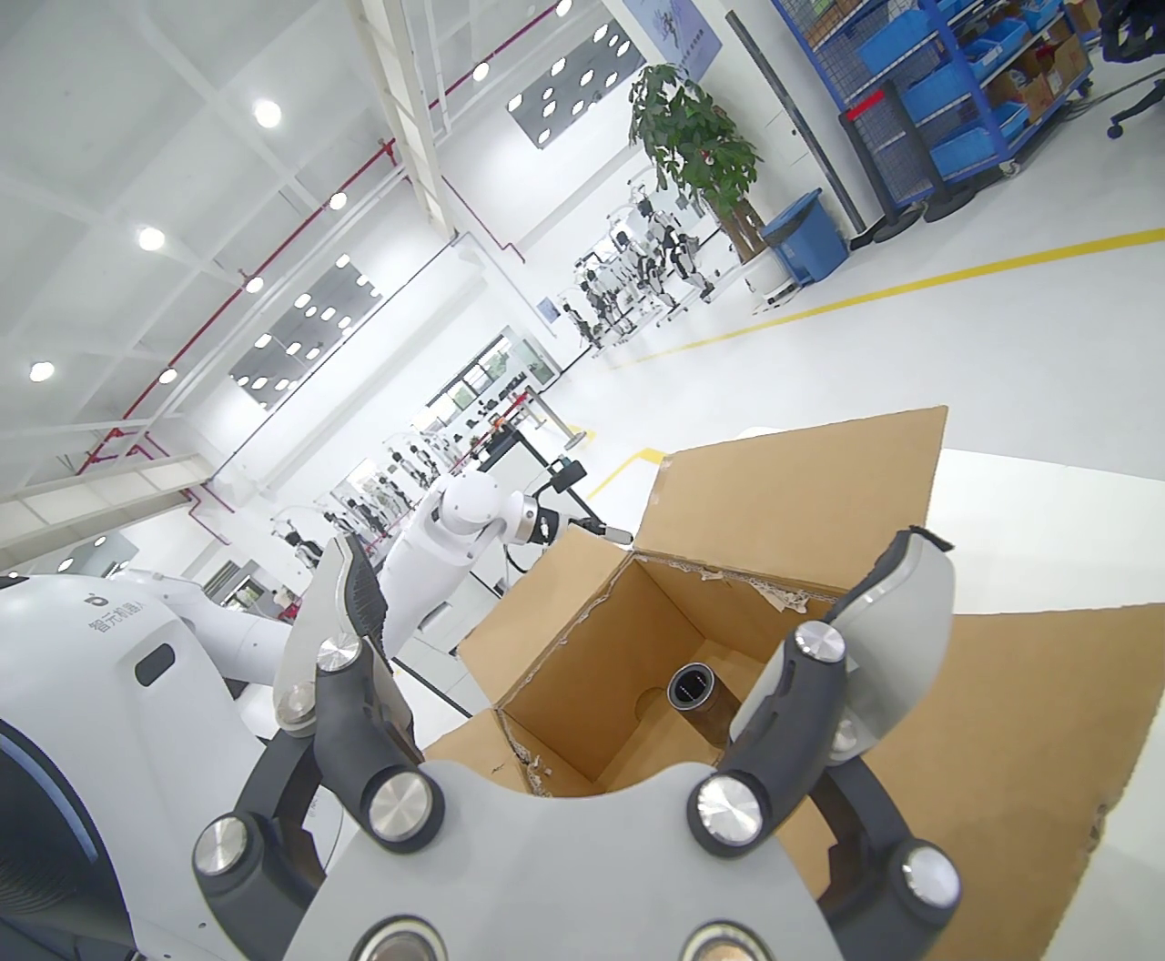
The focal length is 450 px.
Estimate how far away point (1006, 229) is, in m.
2.020
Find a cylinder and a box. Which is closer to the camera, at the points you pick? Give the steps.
Cylinder: at (705, 702), depth ≈ 39.4 cm
Box: at (1013, 759), depth ≈ 25.7 cm
Depths: 25.7 < 39.4
Answer: box
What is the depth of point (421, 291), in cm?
579.1
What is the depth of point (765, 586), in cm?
33.8
